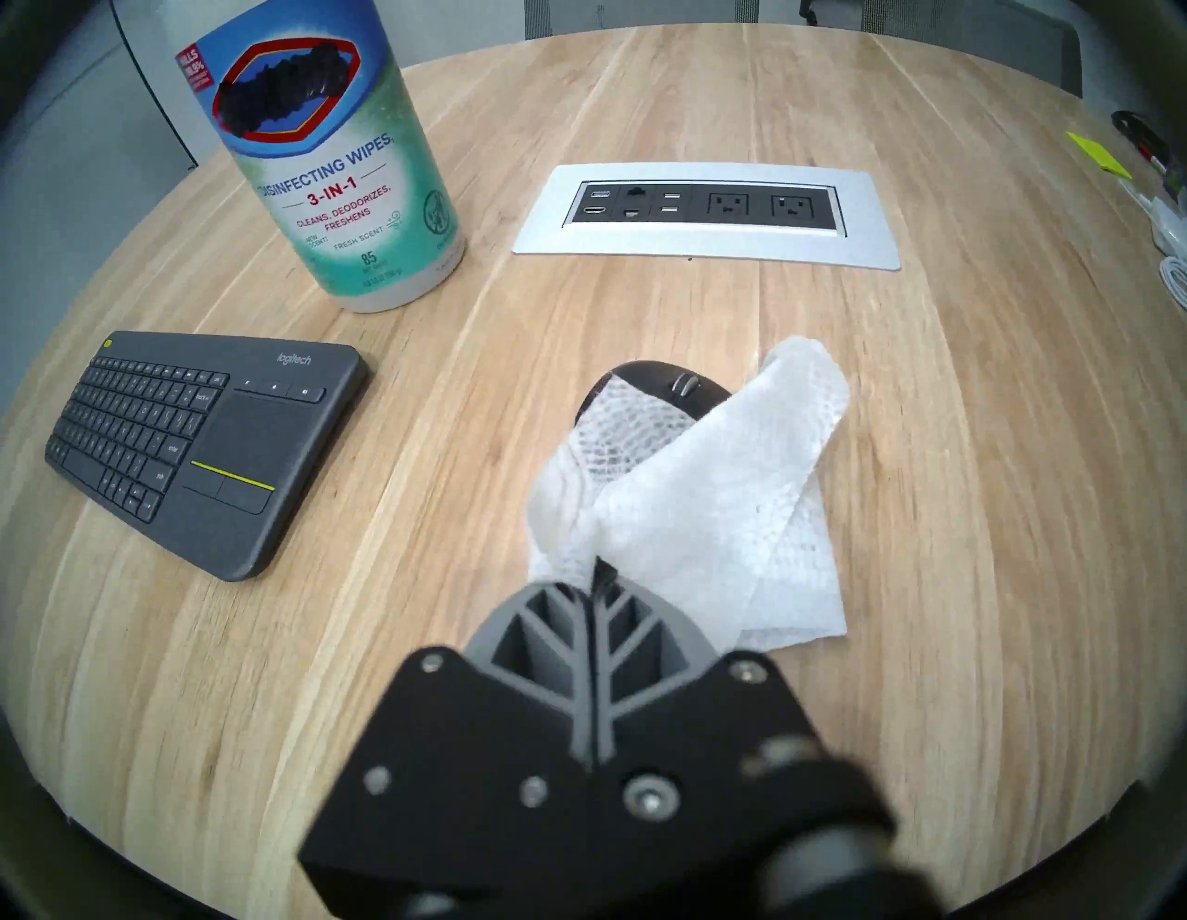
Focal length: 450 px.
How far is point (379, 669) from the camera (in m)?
0.172
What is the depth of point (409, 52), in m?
2.023
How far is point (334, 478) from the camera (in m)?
0.225
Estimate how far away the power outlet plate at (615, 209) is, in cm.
31.8
